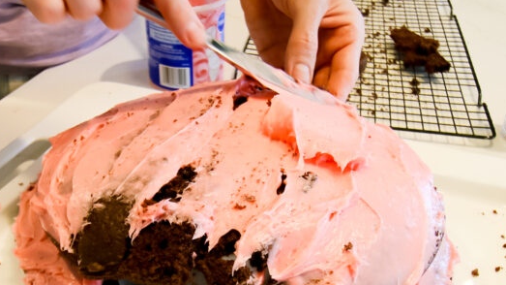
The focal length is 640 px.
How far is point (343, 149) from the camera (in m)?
0.313
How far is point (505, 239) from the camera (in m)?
0.367
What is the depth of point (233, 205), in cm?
30.4
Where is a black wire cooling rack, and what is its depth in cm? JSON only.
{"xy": [410, 84], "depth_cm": 51.5}
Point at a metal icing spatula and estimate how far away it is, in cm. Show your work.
Location: (247, 63)
Endpoints: (135, 8), (324, 103)
Apparent span = √((324 − 135)² + (103 − 8)²) = 212 px
Physical span ≈ 11.4 cm
Distance = focal length × physical span ÷ apparent span = 640 × 11.4 ÷ 212 = 34.4 cm
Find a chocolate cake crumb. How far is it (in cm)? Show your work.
Location: (418, 50)
Endpoints: (390, 30), (447, 70)
Apparent span = √((447 − 390)² + (70 − 30)²) = 70 px
Physical span ≈ 5.8 cm
Distance = focal length × physical span ÷ apparent span = 640 × 5.8 ÷ 70 = 53.0 cm
